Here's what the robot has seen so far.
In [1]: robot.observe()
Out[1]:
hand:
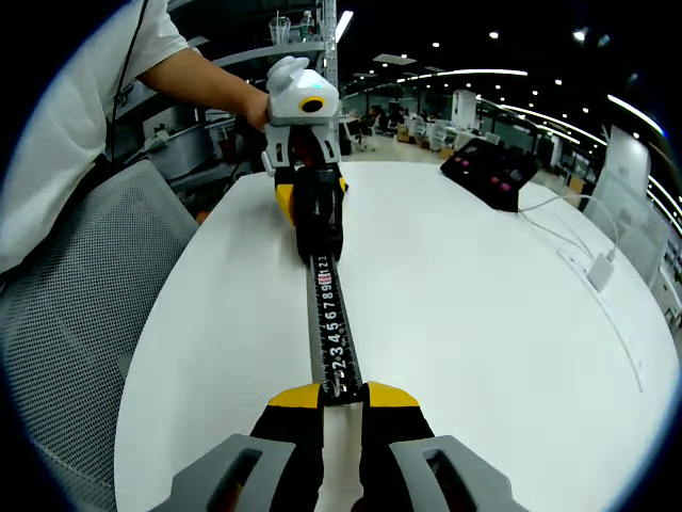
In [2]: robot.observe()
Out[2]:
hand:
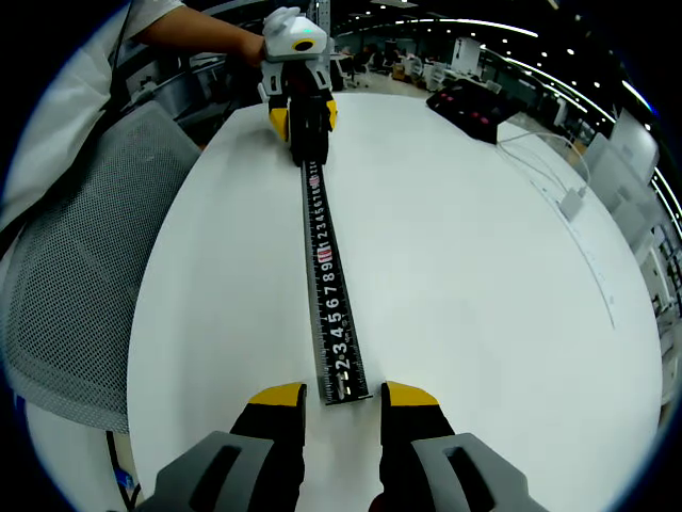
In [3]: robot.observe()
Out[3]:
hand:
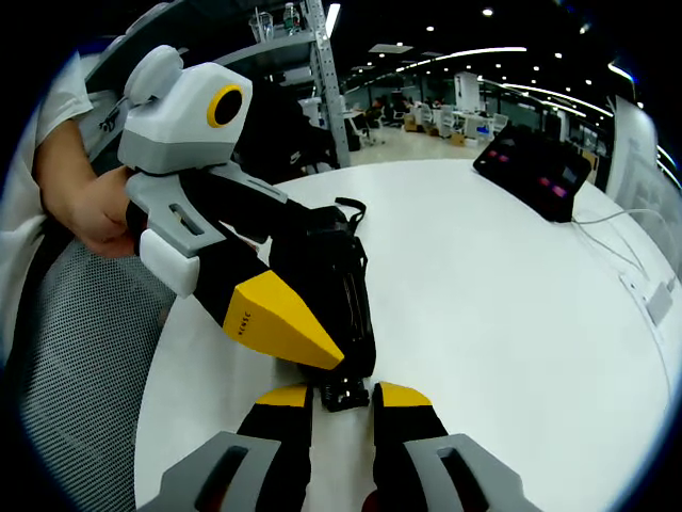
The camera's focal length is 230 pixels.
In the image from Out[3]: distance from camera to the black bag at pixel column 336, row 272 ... 10.8 centimeters
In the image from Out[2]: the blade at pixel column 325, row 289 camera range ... 15.7 centimeters
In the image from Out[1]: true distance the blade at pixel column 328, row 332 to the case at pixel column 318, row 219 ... 10.7 centimeters
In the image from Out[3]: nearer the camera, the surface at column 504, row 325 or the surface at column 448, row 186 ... the surface at column 504, row 325
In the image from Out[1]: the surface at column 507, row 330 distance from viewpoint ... 15.3 centimeters
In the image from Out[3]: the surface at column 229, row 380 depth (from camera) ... 13.7 centimeters
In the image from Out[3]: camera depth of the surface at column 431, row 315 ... 16.0 centimeters
